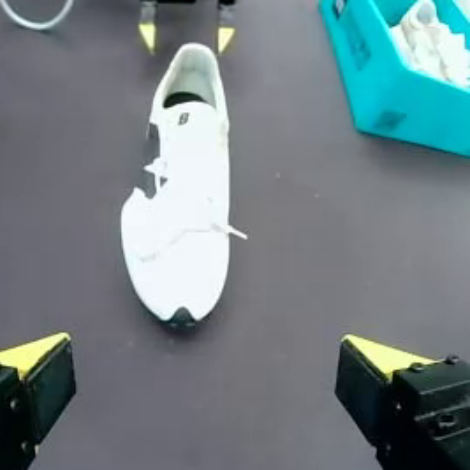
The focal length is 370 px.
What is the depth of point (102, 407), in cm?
30.9
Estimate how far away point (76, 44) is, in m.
0.516
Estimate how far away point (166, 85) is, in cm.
39.9
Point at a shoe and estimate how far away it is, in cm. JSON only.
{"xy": [175, 227], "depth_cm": 33.0}
